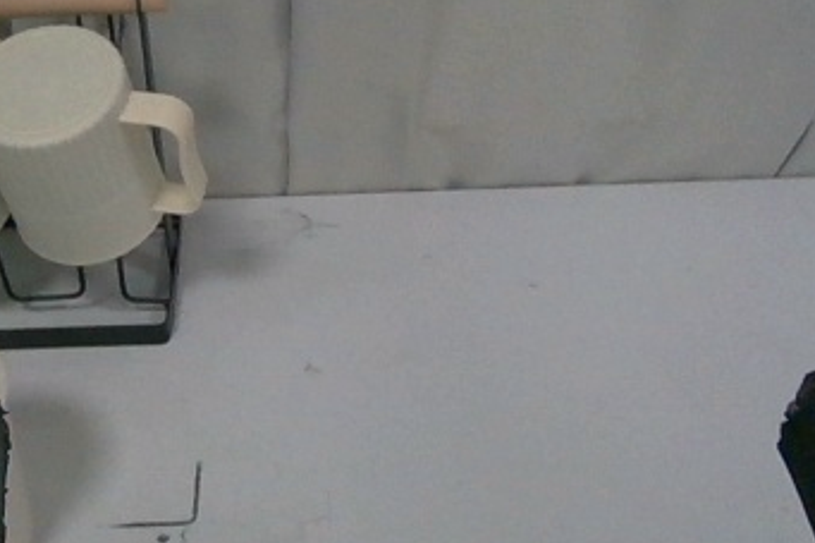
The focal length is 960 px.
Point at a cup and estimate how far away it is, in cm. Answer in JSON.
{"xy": [58, 120], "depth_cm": 41.4}
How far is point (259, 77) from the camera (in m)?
0.573
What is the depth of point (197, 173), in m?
0.458
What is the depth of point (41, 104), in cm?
41.9
